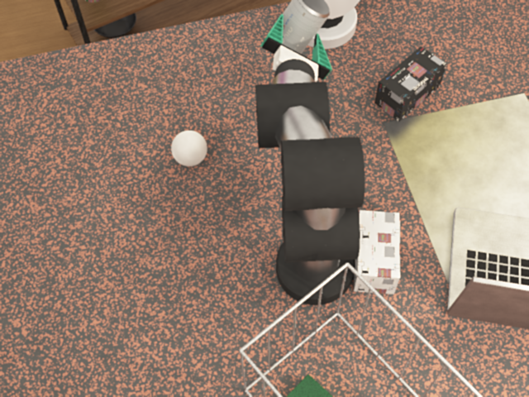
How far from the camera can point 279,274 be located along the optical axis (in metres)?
1.265

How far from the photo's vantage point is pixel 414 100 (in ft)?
4.753

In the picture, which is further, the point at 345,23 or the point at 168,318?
the point at 345,23

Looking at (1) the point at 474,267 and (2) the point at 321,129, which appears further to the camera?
(1) the point at 474,267

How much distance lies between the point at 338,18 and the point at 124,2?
2.841 ft

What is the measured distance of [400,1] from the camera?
1.636m

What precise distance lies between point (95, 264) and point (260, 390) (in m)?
0.378

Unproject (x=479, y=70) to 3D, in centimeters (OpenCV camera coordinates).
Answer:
(45.4, -26.9, 153.2)

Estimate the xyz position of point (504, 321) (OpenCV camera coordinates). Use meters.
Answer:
(0.403, 0.206, 1.222)

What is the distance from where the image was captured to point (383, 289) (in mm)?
1266

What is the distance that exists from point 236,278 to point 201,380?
19.3 centimetres

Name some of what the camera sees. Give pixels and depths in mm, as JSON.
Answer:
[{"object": "can", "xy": [302, 22], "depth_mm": 1356}, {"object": "ball", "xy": [188, 148], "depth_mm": 1366}]

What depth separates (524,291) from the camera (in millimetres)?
1067

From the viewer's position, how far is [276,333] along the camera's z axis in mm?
1245

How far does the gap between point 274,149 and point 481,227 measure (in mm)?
421

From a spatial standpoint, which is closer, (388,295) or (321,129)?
(321,129)

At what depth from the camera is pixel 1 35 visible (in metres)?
2.456

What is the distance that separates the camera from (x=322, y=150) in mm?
1050
